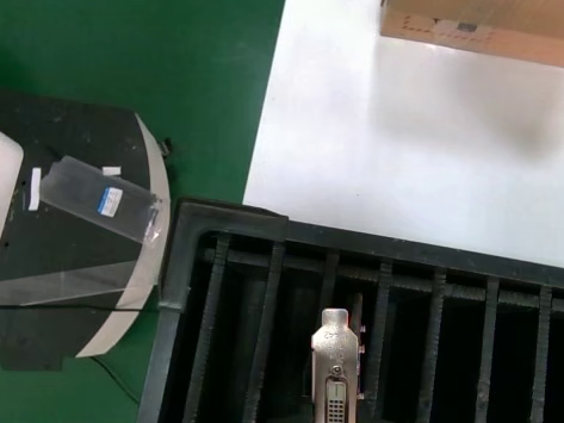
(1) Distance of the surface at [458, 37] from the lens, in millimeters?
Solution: 488 millimeters.
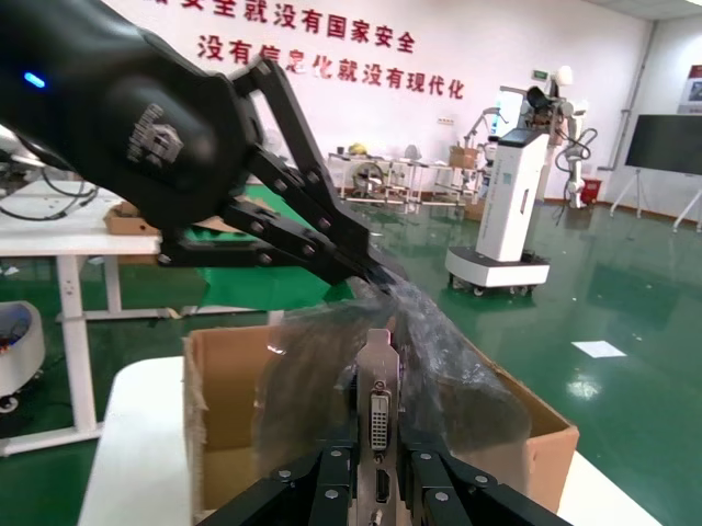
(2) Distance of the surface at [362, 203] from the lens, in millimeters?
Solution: 6200 millimeters.
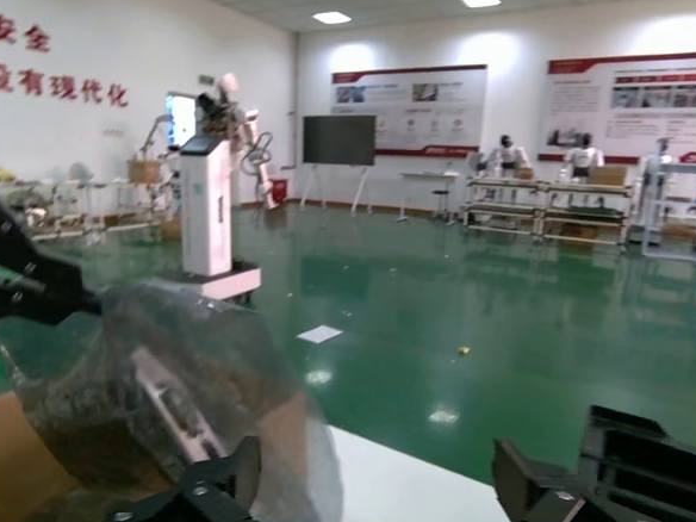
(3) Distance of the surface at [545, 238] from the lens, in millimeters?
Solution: 5969 millimeters.
